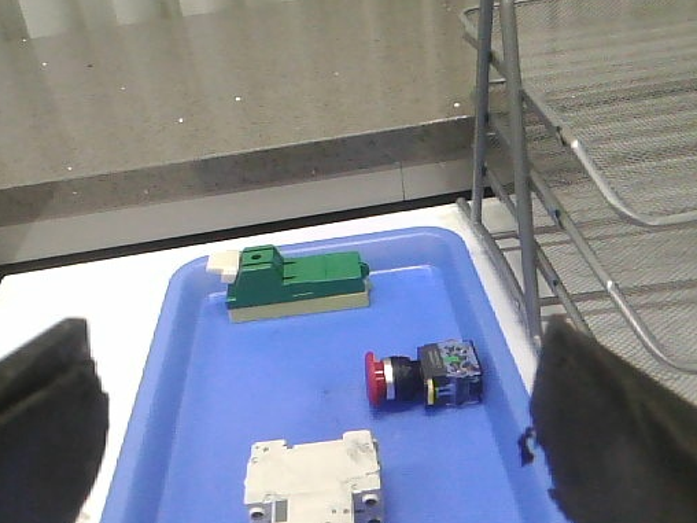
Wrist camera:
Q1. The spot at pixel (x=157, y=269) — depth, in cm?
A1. About 65.7cm.

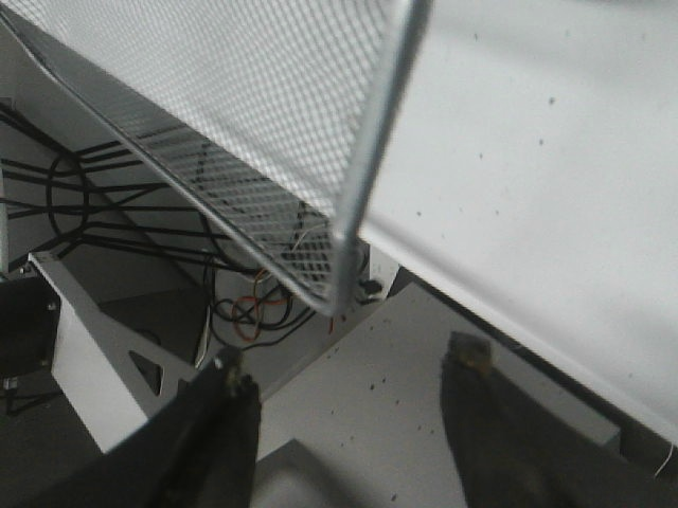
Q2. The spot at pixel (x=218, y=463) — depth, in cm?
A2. About 9.2cm.

